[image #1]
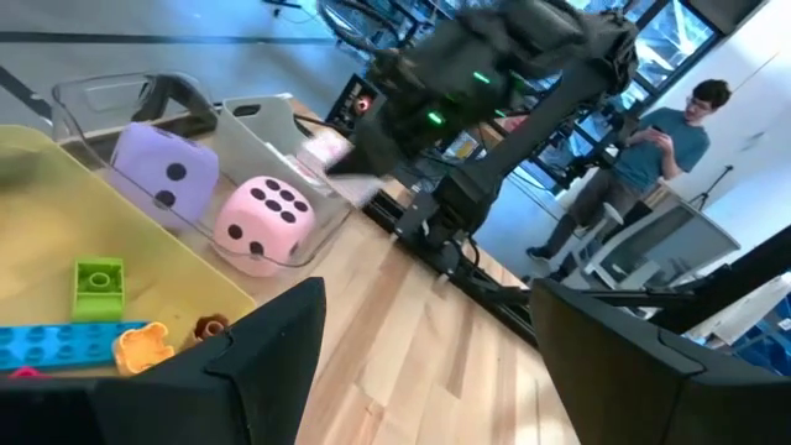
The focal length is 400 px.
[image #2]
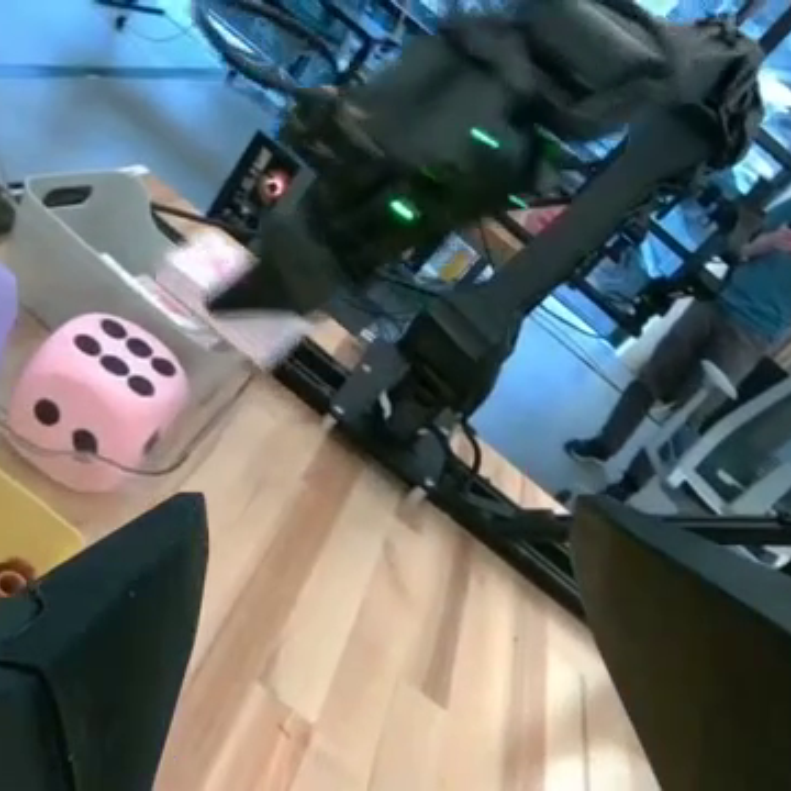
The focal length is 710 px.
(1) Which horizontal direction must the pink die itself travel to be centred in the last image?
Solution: right
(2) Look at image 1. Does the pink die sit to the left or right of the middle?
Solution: left
